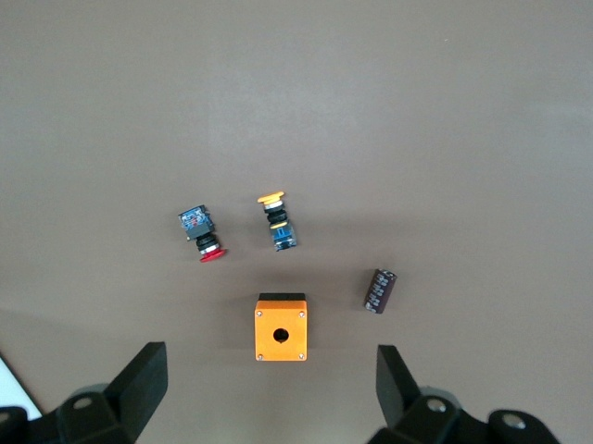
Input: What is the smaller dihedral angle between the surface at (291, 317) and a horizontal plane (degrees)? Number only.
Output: 6
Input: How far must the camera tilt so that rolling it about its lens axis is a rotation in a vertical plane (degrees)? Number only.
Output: 80
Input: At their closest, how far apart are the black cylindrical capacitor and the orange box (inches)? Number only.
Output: 3.5
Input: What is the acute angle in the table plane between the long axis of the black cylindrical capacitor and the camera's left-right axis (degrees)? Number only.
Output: 67
